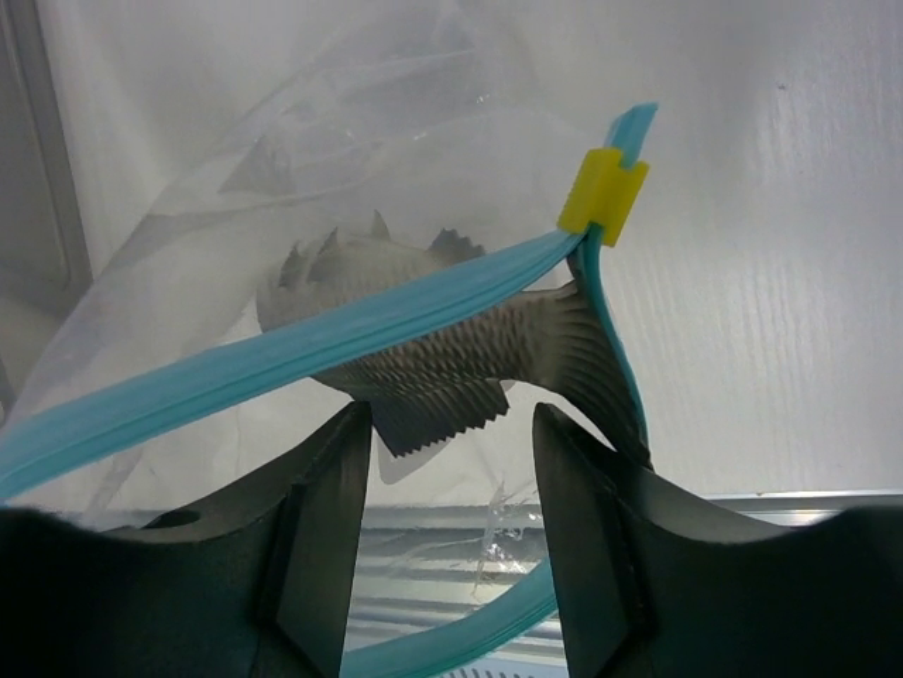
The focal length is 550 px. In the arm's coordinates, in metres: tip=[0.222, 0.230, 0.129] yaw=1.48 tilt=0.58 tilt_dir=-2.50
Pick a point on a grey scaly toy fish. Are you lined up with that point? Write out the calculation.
Grey scaly toy fish: at (431, 387)
Where the gripper would land: (450, 417)
Error right in the image ≈ -0.002 m
Error up in the image ≈ 0.013 m
Image right, in the arm's axes = (cos(yaw), sin(yaw)) = (cos(1.48), sin(1.48)) = (0.091, 0.996)
Image up, in the arm's axes = (-sin(yaw), cos(yaw)) = (-0.996, 0.091)
Move = error right * image right + error up * image up = -0.002 * (0.091, 0.996) + 0.013 * (-0.996, 0.091) = (-0.013, -0.001) m
Goal = tip + move = (0.222, 0.230) + (-0.013, -0.001) = (0.209, 0.229) m
Length of the move = sqrt((-0.013)^2 + (-0.001)^2) = 0.013 m
Lined up (within 0.02 m)? 0.013 < 0.02, so yes
